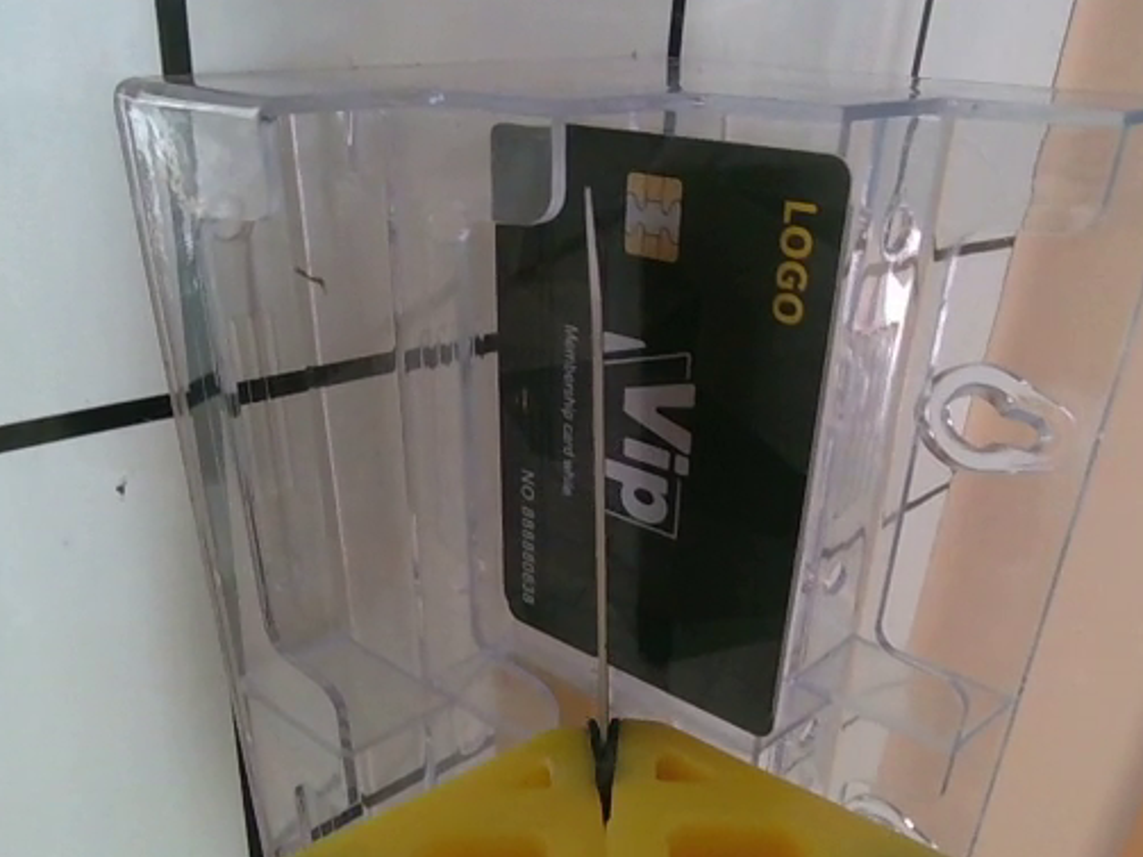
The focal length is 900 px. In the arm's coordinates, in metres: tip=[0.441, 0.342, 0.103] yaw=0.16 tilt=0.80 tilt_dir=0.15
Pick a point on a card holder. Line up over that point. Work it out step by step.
Card holder: at (223, 462)
Where the gripper would land: (232, 504)
Gap right in the picture ≈ -0.001 m
Gap up in the picture ≈ 0.008 m
Picture right, in the arm's axes = (cos(yaw), sin(yaw)) = (cos(0.16), sin(0.16)) = (0.987, 0.159)
Picture up, in the arm's axes = (-sin(yaw), cos(yaw)) = (-0.159, 0.987)
Move = gap right · picture right + gap up · picture up = -0.001 · (0.987, 0.159) + 0.008 · (-0.159, 0.987) = (-0.002, 0.008) m
New position = tip + move = (0.441, 0.342) + (-0.002, 0.008) = (0.439, 0.350) m
Distance to move = √((-0.002)² + 0.008²) = 0.008 m
Already lined up (within 0.02 m)? 0.008 < 0.02, so yes
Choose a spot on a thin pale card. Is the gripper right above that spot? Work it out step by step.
Thin pale card: at (601, 462)
Where the gripper would land: (232, 504)
Gap right in the picture ≈ 0.039 m
Gap up in the picture ≈ 0.009 m
Picture right, in the arm's axes = (cos(yaw), sin(yaw)) = (cos(0.16), sin(0.16)) = (0.987, 0.159)
Picture up, in the arm's axes = (-sin(yaw), cos(yaw)) = (-0.159, 0.987)
Move = gap right · picture right + gap up · picture up = 0.039 · (0.987, 0.159) + 0.009 · (-0.159, 0.987) = (0.037, 0.015) m
New position = tip + move = (0.441, 0.342) + (0.037, 0.015) = (0.478, 0.357) m
Distance to move = √(0.037² + 0.015²) = 0.040 m
Lined up (within 0.02 m)? 0.040 ≥ 0.02, so no
